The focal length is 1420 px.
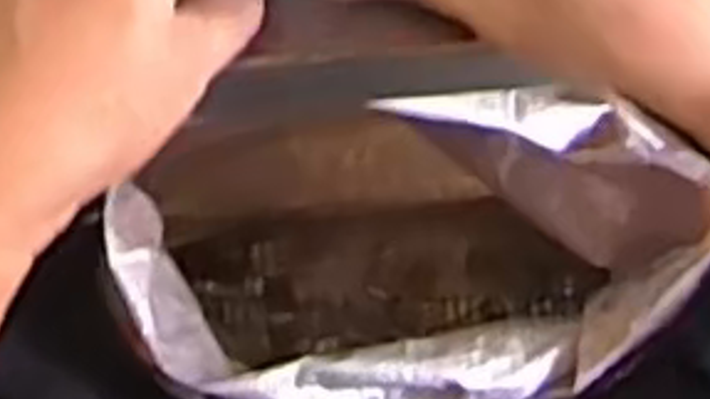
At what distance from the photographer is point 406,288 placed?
3.740 ft

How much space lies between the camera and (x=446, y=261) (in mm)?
1145

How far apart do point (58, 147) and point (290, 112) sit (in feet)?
2.113

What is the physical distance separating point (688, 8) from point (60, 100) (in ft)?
0.504

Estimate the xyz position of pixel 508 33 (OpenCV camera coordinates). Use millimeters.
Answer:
(39, -42, 360)

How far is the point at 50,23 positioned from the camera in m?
0.328

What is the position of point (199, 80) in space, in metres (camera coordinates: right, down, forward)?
(-0.040, -0.031, 0.365)

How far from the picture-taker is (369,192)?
100.3 cm

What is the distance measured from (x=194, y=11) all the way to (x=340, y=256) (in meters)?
0.764

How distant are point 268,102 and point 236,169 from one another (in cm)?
5.2

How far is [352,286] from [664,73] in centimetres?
78.6

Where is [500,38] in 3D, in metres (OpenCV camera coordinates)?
(0.037, -0.041, 0.362)

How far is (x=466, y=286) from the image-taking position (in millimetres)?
1148

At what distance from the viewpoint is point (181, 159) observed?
0.975 m

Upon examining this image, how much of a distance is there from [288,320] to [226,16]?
779 mm

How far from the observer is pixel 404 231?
3.722 ft

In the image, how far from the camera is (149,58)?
0.340 meters

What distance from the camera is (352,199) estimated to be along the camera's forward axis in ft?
3.305
